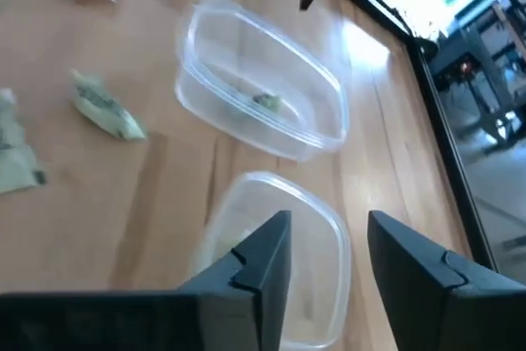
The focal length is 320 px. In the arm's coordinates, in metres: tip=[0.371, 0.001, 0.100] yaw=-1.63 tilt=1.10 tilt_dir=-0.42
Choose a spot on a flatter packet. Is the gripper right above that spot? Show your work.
Flatter packet: at (19, 174)
Going straight down, the gripper lands at: (213, 299)
Offset right in the picture ≈ -0.109 m
Offset up in the picture ≈ 0.040 m
Picture right, in the arm's axes = (cos(yaw), sin(yaw)) = (cos(-1.63), sin(-1.63)) = (-0.059, -0.998)
Picture up, in the arm's axes = (-sin(yaw), cos(yaw)) = (0.998, -0.059)
Move = offset right × picture right + offset up × picture up = -0.109 × (-0.059, -0.998) + 0.040 × (0.998, -0.059) = (0.046, 0.106) m
Target = tip + move = (0.371, 0.001) + (0.046, 0.106) = (0.417, 0.107) m
Length of the move = √(0.046² + 0.106²) = 0.116 m
Lined up (within 0.02 m)? 0.116 ≥ 0.02, so no
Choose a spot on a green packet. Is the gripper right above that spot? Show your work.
Green packet: at (97, 105)
Going straight down, the gripper lands at: (213, 299)
Offset right in the picture ≈ -0.095 m
Offset up in the picture ≈ 0.092 m
Picture right, in the arm's axes = (cos(yaw), sin(yaw)) = (cos(-1.63), sin(-1.63)) = (-0.059, -0.998)
Picture up, in the arm's axes = (-sin(yaw), cos(yaw)) = (0.998, -0.059)
Move = offset right × picture right + offset up × picture up = -0.095 × (-0.059, -0.998) + 0.092 × (0.998, -0.059) = (0.097, 0.089) m
Target = tip + move = (0.371, 0.001) + (0.097, 0.089) = (0.468, 0.090) m
Length of the move = √(0.097² + 0.089²) = 0.132 m
Lined up (within 0.02 m)? 0.132 ≥ 0.02, so no
